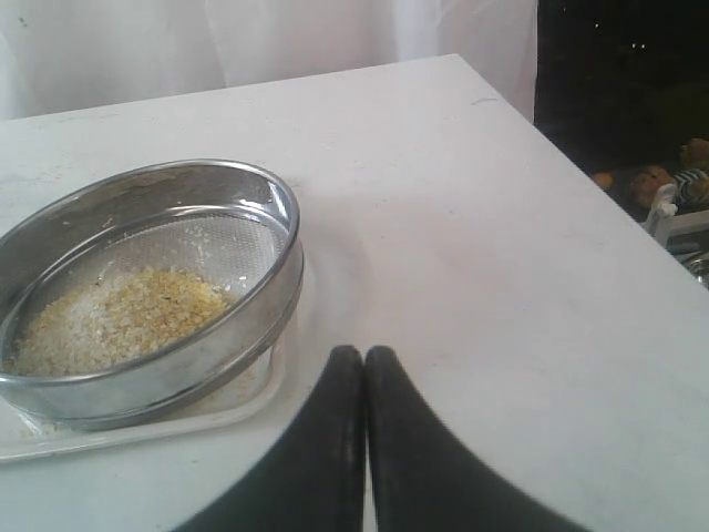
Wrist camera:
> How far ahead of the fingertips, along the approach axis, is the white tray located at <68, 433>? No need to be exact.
Approx. 0.14 m.
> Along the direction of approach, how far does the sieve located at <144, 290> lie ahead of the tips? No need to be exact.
Approx. 0.23 m.
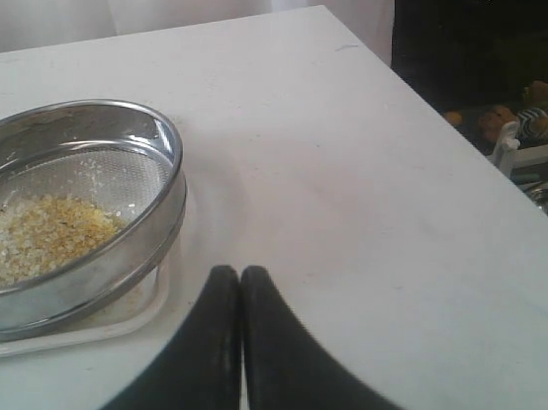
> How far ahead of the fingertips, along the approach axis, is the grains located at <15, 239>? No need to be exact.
Approx. 0.22 m.
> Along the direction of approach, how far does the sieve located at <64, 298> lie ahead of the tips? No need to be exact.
Approx. 0.14 m.
